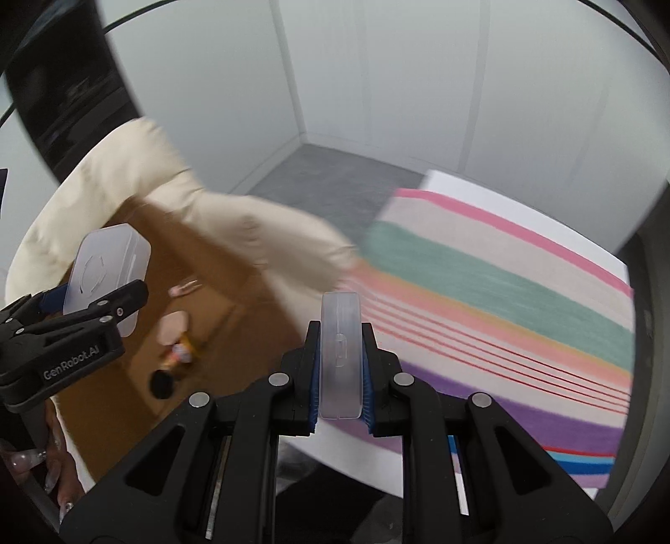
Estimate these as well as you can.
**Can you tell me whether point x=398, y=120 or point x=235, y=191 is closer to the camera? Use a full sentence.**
Weighing point x=398, y=120 against point x=235, y=191 for camera distance, the nearer is point x=398, y=120.

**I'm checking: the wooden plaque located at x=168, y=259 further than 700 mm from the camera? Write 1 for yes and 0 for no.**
I can't spot any wooden plaque.

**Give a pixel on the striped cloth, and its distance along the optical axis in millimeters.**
x=503, y=285, 310 mm

